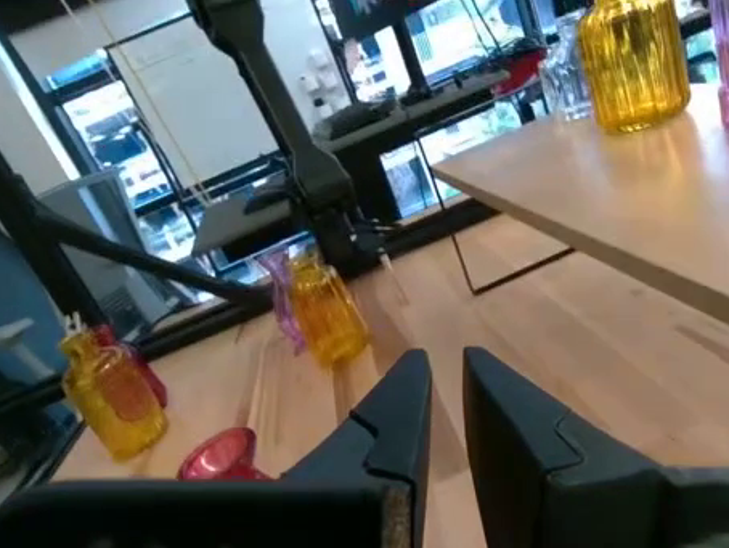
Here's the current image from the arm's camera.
Query: Which way do you tap the amber-yellow vase near <630, 32>, right or left in this view, to close the gap between it and the yellow vase near <108, 391>?
Options: right | left
Result: left
Query: Does nudging the yellow vase near <108, 391> on its right side, as the camera sees it, move it closer or farther, relative to the amber-yellow vase near <630, 32>?
Options: farther | closer
Result: farther
Query: Reading the picture downward from its upper edge, which comes last, the amber-yellow vase near <630, 32> or the yellow vase near <108, 391>?
Options: the yellow vase | the amber-yellow vase
Result: the yellow vase
